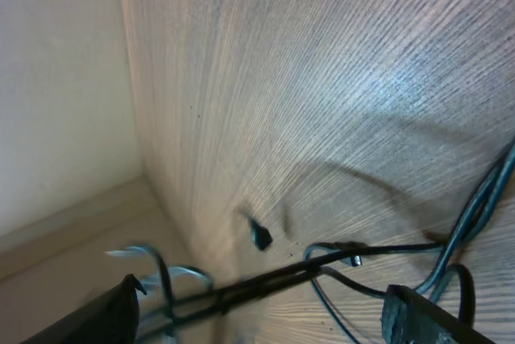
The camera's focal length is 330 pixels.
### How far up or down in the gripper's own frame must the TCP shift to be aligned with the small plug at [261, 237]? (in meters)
Down by 0.179 m.

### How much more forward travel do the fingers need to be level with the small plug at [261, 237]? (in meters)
About 0.295 m.

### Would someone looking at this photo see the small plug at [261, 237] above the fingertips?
Yes.

